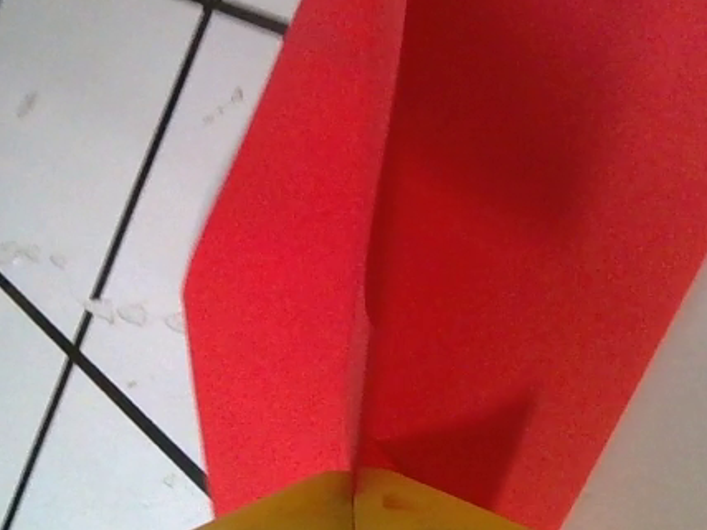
Which object has the greater depth, the red paper located at (536, 179) or the point at (286, 210)?
a: the point at (286, 210) b: the red paper located at (536, 179)
a
Range to the point at (293, 326)?
a: 7 centimeters b: 14 centimeters
b
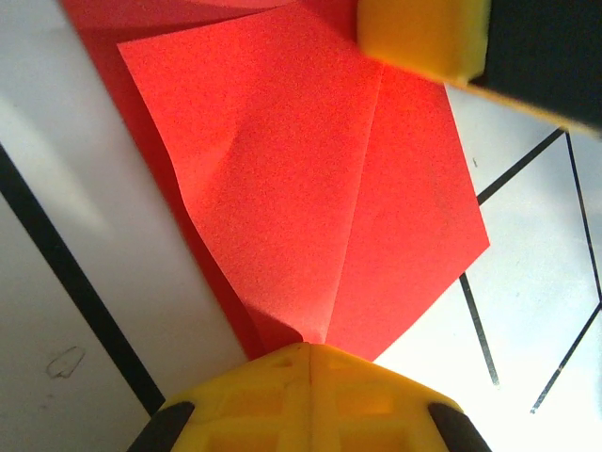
Which object has the greater depth, the paper located at (311, 187) or the point at (551, 234)?
a: the paper located at (311, 187) b: the point at (551, 234)
b
Range to the point at (35, 376)?
a: 21 centimeters b: 10 centimeters c: 14 centimeters d: 7 centimeters
d
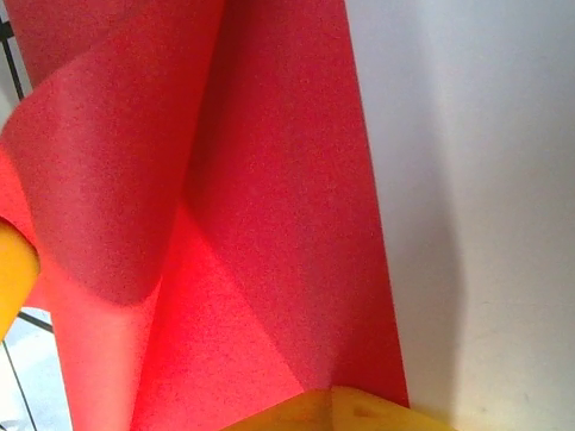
Range to the flat paper located at (274, 188)?
a: 15 centimeters b: 8 centimeters c: 28 centimeters
b
